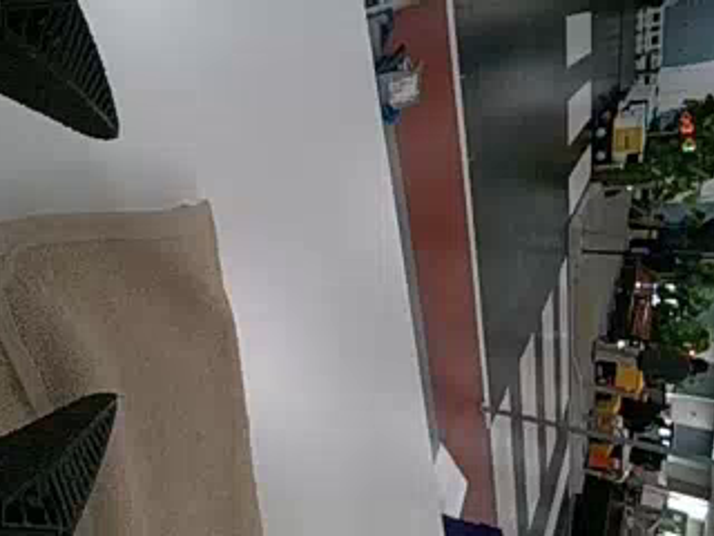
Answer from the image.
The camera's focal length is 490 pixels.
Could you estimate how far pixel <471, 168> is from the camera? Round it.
331 centimeters
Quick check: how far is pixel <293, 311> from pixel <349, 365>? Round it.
12 centimeters
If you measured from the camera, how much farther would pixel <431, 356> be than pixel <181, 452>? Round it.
257 centimeters
